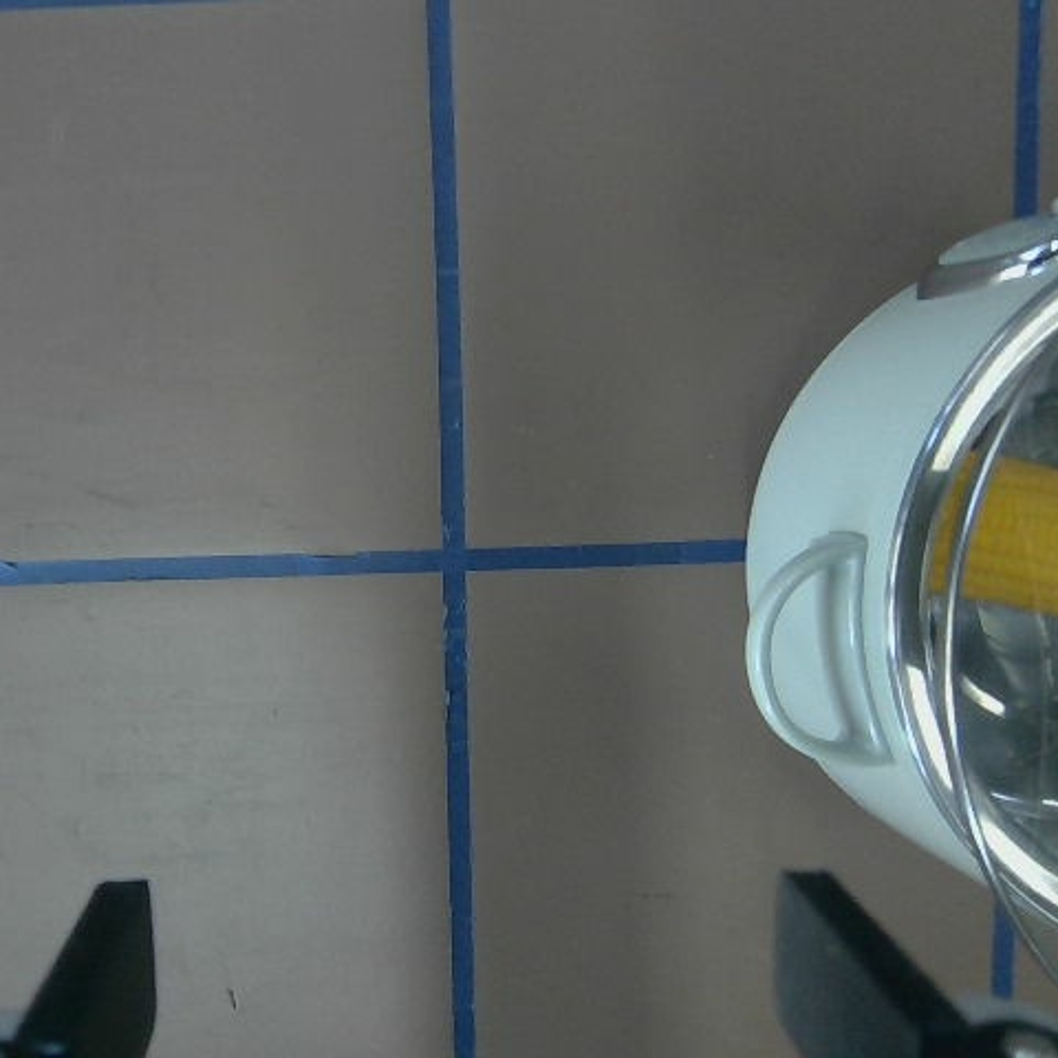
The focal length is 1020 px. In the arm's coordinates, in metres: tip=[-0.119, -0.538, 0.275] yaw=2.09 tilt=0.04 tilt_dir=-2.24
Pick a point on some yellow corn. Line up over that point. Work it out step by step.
Yellow corn: pixel (1019, 567)
Going straight down, the gripper lands at: (415, 621)
Error right in the picture ≈ 0.205 m
Error up in the picture ≈ 0.029 m
Picture right, in the arm's axes = (cos(yaw), sin(yaw)) = (cos(2.09), sin(2.09)) = (-0.496, 0.868)
Picture up, in the arm's axes = (-sin(yaw), cos(yaw)) = (-0.868, -0.496)
Move = error right × picture right + error up × picture up = 0.205 × (-0.496, 0.868) + 0.029 × (-0.868, -0.496) = (-0.127, 0.164) m
Goal = tip + move = (-0.119, -0.538) + (-0.127, 0.164) = (-0.246, -0.374) m
Length of the move = √((-0.127)² + 0.164²) = 0.207 m
Lined up to begin with (within 0.02 m)? 0.207 ≥ 0.02, so no
